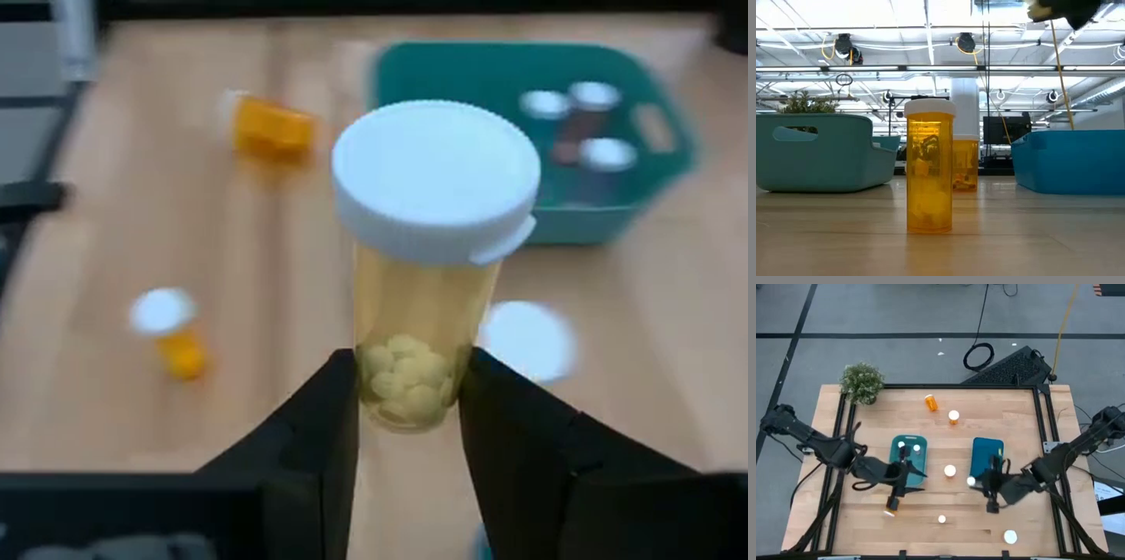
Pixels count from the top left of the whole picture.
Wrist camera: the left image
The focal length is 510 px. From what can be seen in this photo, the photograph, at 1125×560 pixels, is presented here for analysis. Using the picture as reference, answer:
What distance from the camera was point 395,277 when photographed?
67 millimetres

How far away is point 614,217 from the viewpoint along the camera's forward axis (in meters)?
0.33

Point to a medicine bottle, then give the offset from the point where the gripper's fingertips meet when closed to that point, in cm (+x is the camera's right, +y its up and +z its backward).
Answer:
(428,266), offset (0.0, 2.1, 4.7)

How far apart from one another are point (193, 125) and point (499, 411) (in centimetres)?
41.6

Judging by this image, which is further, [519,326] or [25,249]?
[25,249]

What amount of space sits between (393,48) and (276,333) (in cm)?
22.1

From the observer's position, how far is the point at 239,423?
10.98 inches

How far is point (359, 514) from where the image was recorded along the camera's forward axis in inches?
10.07

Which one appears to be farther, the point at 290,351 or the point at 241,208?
the point at 241,208

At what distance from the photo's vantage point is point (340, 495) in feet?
0.25

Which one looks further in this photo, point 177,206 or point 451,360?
point 177,206

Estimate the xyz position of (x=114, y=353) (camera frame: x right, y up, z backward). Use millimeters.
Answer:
(-158, -45, -299)

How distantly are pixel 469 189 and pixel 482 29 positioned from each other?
0.56 metres

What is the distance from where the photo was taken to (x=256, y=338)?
1.019ft

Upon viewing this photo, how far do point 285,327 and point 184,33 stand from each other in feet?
1.21

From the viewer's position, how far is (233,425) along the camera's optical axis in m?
0.28

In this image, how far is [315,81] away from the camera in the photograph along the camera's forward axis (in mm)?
470

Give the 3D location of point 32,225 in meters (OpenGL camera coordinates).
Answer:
(-0.248, 0.040, -0.354)
